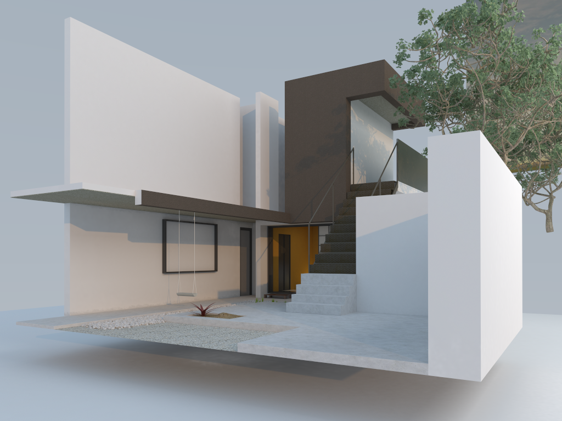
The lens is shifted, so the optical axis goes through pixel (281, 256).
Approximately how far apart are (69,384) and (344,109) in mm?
8706

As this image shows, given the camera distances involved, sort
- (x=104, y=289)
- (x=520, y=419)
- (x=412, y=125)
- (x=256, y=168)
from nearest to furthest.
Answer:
1. (x=520, y=419)
2. (x=104, y=289)
3. (x=256, y=168)
4. (x=412, y=125)

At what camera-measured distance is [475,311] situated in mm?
4557

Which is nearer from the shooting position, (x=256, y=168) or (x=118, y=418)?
(x=118, y=418)

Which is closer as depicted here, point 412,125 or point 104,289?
point 104,289

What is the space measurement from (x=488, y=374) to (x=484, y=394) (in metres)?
1.24

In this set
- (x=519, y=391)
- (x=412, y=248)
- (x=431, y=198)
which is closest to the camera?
(x=431, y=198)

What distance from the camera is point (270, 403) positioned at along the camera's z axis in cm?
601

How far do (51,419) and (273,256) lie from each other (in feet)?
30.4

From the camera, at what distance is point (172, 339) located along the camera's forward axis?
6947mm

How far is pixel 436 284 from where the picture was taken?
474 centimetres

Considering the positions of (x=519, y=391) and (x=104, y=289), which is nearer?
(x=519, y=391)

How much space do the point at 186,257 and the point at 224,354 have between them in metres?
3.83

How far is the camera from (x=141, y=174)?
10.9 metres

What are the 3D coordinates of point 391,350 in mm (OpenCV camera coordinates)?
(1250, 1067, 5506)

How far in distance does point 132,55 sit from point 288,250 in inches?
274

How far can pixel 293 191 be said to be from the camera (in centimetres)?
1267

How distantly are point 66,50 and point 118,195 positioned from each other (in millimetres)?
3515

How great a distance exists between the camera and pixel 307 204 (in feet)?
40.9

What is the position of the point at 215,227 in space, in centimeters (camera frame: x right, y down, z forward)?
(-176, -78, 1309)

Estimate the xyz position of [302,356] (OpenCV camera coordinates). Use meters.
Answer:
(0.25, 1.14, 5.51)

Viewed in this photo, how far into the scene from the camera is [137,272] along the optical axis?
35.5 ft

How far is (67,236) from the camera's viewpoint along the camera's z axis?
9411 millimetres
